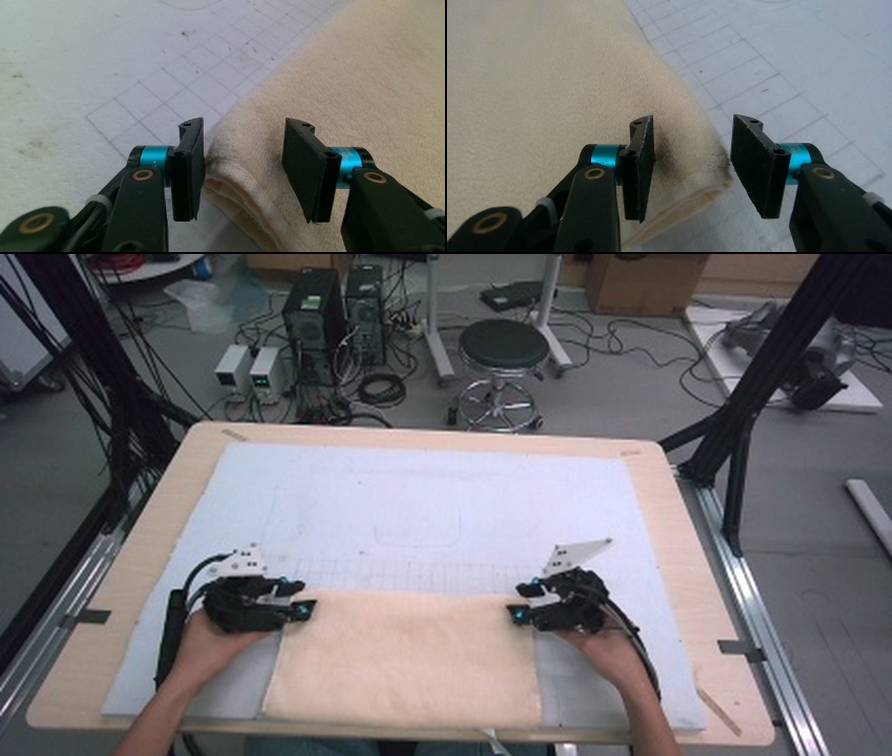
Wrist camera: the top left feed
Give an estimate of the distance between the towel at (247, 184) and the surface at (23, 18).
20cm
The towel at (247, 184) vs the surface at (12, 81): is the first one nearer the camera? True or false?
True
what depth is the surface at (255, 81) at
17cm
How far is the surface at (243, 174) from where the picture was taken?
9cm
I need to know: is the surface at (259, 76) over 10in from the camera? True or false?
False
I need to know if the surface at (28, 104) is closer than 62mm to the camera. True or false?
False
